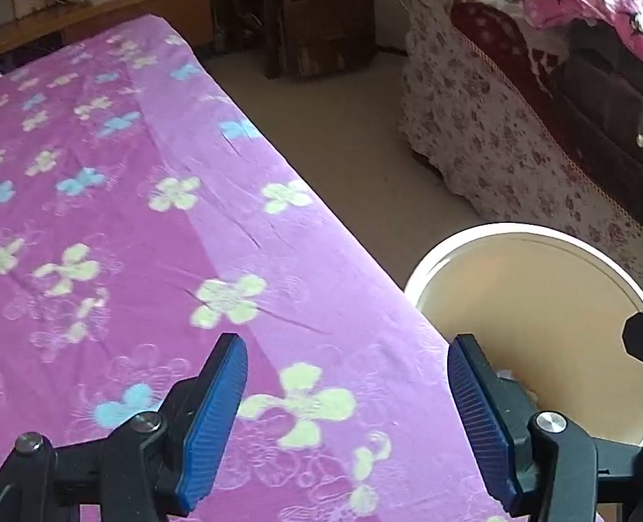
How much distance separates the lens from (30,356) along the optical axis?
19.3 cm

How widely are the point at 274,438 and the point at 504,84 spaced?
27.35 inches

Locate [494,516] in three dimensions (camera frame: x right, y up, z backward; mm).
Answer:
(73, -113, -144)

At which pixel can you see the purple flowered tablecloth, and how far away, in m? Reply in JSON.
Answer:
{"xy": [89, 245], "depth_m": 0.251}

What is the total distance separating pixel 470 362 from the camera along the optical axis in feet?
0.320

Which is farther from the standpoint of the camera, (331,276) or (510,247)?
(510,247)

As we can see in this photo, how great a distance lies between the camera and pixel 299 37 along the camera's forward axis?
1233 mm

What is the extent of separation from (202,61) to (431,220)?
1221 mm

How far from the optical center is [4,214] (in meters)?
0.274

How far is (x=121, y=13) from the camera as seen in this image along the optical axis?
3.523 ft

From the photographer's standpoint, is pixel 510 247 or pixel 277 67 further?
pixel 277 67

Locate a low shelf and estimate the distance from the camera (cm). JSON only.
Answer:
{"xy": [75, 19], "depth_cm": 100.1}

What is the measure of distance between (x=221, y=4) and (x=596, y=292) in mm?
1684

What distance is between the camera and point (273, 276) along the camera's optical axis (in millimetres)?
236

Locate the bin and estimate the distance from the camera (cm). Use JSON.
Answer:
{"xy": [581, 324], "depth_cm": 38.7}

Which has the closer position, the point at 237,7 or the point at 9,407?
the point at 9,407

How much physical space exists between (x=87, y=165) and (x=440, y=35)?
2.368 feet

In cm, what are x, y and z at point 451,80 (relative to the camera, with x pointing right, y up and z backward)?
(26.7, 37.3, -77.0)

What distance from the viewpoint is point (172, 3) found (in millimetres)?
1143

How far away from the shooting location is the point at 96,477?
0.066 meters
